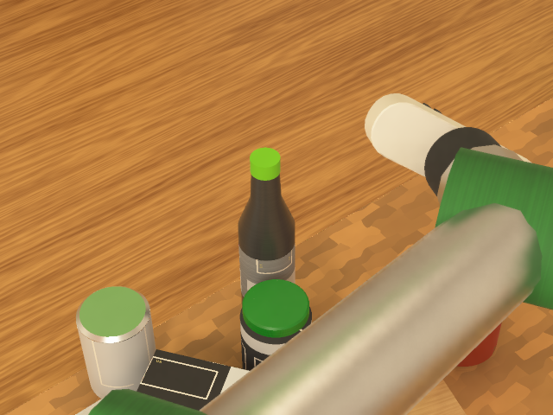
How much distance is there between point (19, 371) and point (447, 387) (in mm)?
1021

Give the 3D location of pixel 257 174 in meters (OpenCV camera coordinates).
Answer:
(-0.019, -0.033, 0.978)

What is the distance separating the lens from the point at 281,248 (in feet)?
3.38

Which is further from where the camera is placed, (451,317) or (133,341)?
(133,341)

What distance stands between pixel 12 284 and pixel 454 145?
1441 mm

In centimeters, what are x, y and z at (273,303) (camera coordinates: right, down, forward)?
(-0.3, 9.6, 100.0)

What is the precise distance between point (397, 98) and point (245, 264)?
14.30 inches

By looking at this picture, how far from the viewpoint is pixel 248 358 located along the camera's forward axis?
40.37 inches

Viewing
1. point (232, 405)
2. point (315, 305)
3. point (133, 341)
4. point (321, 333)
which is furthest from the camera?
point (315, 305)

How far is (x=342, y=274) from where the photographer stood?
117.9cm

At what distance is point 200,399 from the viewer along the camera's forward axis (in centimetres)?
95.7

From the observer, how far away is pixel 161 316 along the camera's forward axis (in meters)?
1.93

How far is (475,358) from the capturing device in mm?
1065

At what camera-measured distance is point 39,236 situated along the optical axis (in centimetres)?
208.8

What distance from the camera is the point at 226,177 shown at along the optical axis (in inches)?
87.24

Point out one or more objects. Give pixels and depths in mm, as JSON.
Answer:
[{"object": "can", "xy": [116, 338], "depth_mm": 974}]

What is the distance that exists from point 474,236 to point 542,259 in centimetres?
5.2

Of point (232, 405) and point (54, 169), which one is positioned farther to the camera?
point (54, 169)
